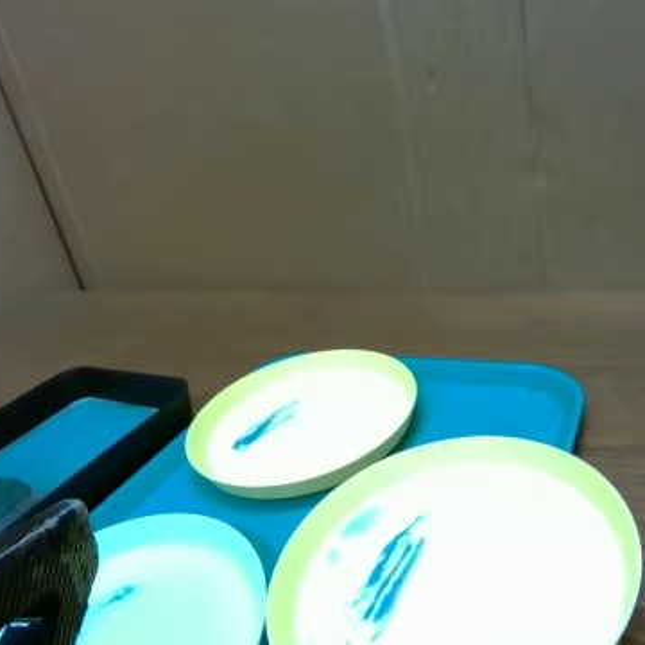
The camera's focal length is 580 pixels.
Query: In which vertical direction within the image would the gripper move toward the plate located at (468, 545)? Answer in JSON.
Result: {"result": "down"}
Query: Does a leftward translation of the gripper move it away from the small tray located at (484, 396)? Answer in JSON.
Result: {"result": true}
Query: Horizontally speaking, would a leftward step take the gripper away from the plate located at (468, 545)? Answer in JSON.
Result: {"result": true}
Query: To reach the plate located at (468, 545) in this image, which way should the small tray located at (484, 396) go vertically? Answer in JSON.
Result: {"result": "down"}
